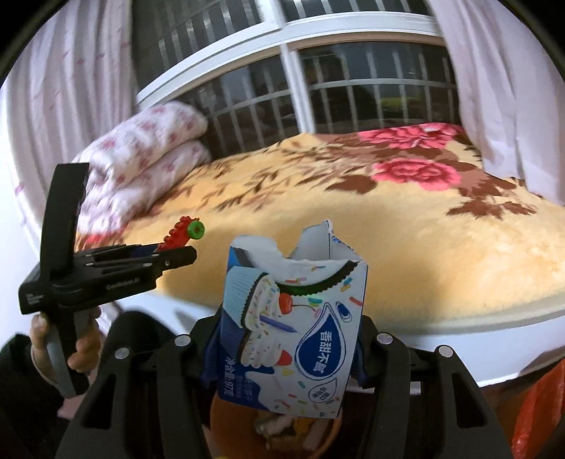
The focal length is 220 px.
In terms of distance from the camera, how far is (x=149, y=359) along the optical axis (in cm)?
6.6

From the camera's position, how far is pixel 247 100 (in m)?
0.83

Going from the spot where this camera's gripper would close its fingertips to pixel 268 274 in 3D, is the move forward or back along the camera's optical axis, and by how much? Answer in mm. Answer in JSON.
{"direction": "back", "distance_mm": 42}

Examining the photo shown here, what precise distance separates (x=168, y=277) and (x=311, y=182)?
1.093 ft

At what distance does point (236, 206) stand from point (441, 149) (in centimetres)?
59.0

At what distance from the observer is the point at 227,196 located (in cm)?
48.1

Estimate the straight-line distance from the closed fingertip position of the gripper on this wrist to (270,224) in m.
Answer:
0.19

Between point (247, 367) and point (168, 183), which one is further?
point (168, 183)

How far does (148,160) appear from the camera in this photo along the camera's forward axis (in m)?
0.56

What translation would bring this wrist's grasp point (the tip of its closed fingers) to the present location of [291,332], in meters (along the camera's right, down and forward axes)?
(0.002, -0.002, -0.049)

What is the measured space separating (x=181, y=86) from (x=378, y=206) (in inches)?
37.63

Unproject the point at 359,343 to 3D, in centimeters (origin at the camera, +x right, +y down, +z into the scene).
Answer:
(3.1, 4.1, 7.9)

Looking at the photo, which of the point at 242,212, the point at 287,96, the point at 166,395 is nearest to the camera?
the point at 166,395

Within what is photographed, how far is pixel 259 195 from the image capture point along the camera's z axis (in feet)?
1.49

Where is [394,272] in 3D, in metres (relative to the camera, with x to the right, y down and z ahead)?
(0.102, 0.026, 0.184)

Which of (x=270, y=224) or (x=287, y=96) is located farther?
(x=287, y=96)

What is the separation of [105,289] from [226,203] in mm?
362

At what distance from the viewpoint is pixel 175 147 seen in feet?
2.29

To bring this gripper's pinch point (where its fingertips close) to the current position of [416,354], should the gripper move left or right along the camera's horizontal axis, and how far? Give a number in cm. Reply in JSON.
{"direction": "right", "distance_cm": 5.4}

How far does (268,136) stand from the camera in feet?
3.04

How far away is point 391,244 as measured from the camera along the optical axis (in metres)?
0.21

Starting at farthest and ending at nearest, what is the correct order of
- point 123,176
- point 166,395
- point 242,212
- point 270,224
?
1. point 123,176
2. point 242,212
3. point 270,224
4. point 166,395

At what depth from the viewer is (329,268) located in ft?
0.27

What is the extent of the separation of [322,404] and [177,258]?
0.17 metres

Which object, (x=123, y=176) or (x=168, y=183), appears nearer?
(x=123, y=176)

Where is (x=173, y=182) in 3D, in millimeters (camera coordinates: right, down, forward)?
(-393, -220, 672)

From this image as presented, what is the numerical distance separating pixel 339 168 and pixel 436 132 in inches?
17.95
